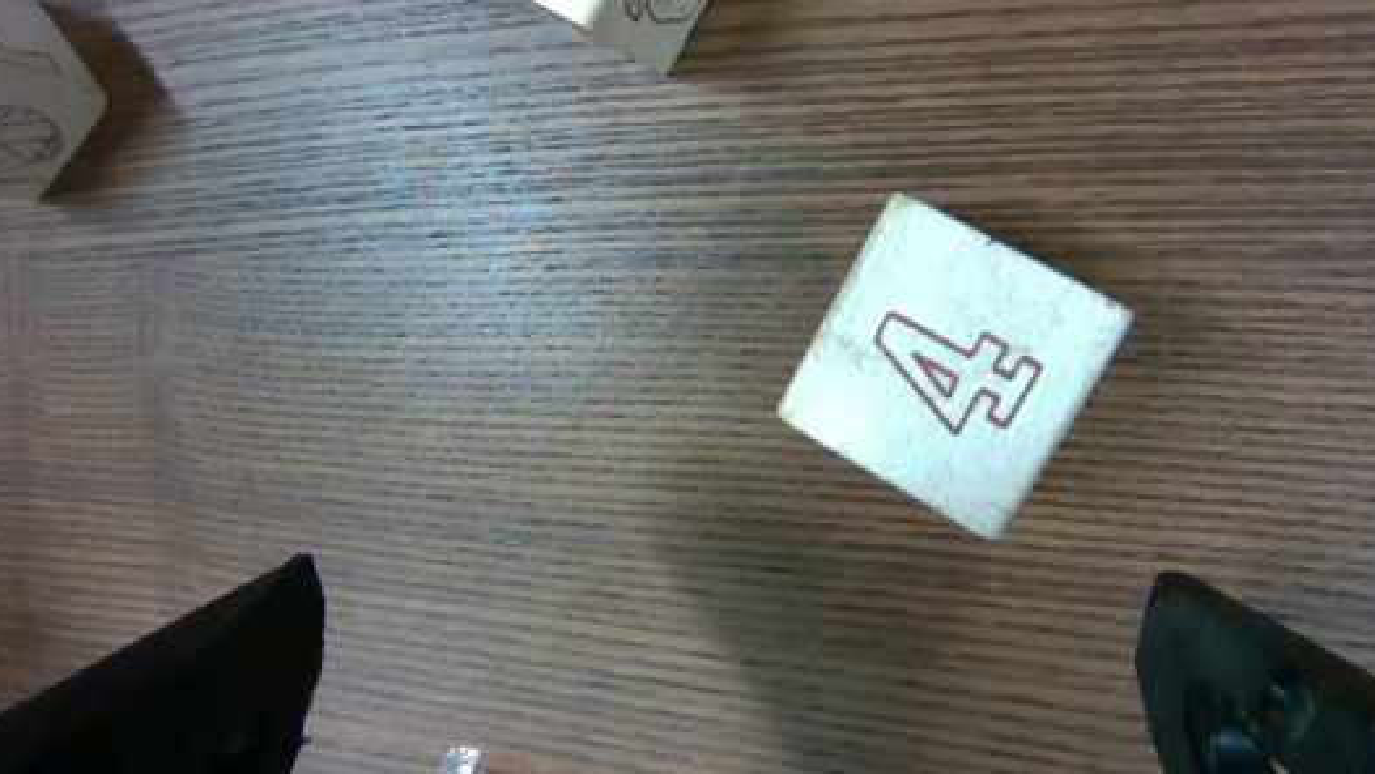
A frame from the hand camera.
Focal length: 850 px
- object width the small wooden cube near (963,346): 0.029 m.
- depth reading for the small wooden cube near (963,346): 0.095 m.
